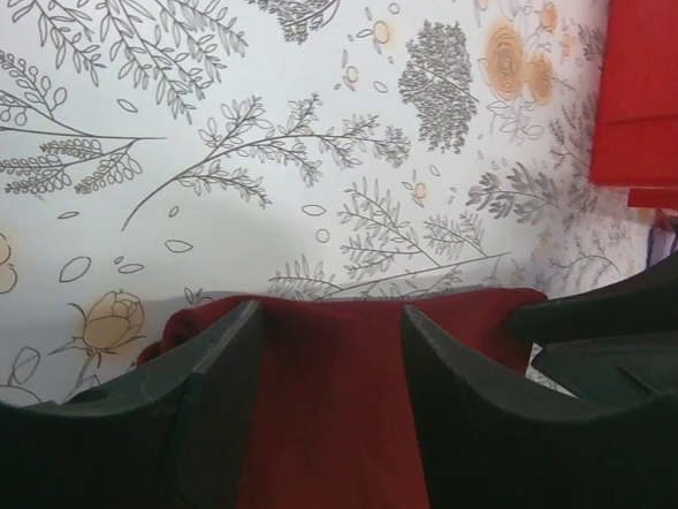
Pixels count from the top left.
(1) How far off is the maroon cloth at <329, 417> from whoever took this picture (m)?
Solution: approximately 0.183 meters
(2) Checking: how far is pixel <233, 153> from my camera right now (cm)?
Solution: approximately 15.5 centimeters
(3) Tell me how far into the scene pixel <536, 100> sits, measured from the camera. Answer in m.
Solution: approximately 0.279 meters
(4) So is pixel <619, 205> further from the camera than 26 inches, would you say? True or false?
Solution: false
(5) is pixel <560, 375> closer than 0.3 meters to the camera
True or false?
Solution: true
